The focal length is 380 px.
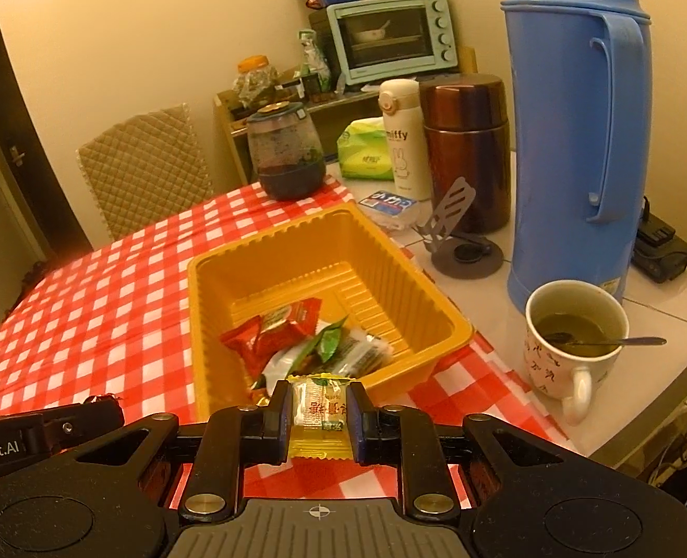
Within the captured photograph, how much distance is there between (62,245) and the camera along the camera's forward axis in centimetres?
276.4

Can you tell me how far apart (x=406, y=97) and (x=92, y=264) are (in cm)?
66.0

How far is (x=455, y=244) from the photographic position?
474mm

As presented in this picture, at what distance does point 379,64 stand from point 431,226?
100.1 centimetres

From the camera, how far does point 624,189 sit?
8.73 inches

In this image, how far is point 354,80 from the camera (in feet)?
3.897

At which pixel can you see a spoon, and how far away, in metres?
[571,339], 0.282 metres

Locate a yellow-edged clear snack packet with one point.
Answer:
(322, 409)

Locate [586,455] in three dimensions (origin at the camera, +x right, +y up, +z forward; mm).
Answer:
(190, -131, 236)

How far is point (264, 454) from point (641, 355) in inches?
14.45

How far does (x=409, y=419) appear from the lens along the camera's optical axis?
0.294 ft

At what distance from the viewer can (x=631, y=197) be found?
0.770 ft

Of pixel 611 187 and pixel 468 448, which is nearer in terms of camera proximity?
pixel 468 448

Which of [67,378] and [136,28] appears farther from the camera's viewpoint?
[136,28]

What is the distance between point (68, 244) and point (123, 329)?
3.137 meters

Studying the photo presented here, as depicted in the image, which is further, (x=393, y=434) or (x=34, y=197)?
(x=34, y=197)

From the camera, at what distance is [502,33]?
0.978m

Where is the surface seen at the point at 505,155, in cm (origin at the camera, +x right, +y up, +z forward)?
(20.3, 15.5, 44.1)

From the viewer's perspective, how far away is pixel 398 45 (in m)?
1.187
